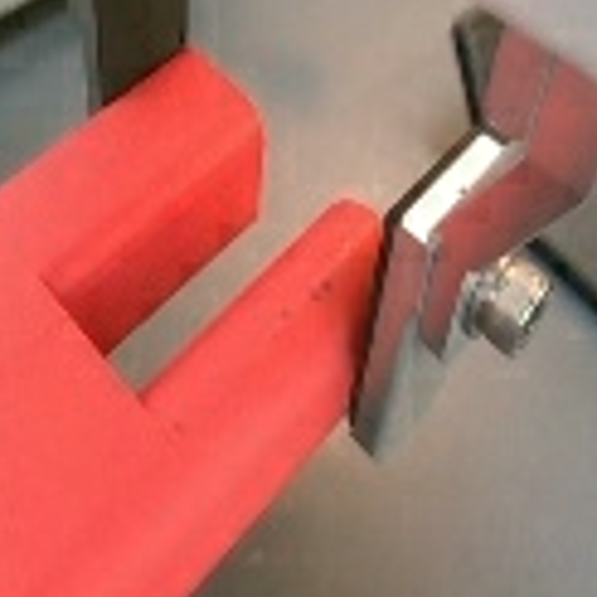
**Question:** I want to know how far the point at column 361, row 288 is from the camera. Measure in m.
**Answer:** Approximately 0.145 m.

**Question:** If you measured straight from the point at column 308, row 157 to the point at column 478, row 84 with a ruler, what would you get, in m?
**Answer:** Approximately 0.054 m.

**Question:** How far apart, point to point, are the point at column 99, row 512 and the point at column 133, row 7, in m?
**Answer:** Approximately 0.083 m.

